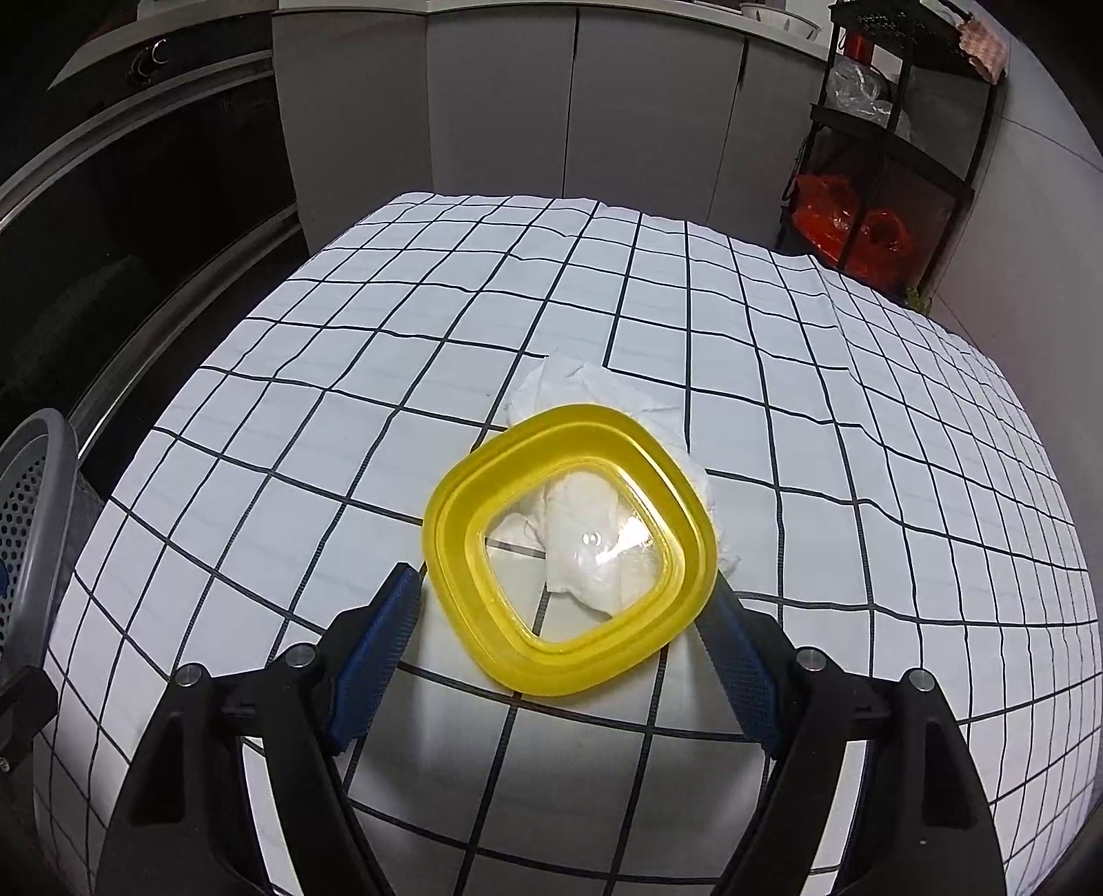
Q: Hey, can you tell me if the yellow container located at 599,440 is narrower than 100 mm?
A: Yes
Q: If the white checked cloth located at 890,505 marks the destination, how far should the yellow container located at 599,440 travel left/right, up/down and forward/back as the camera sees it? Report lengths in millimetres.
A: 143 mm to the right, 25 mm down and 27 mm forward
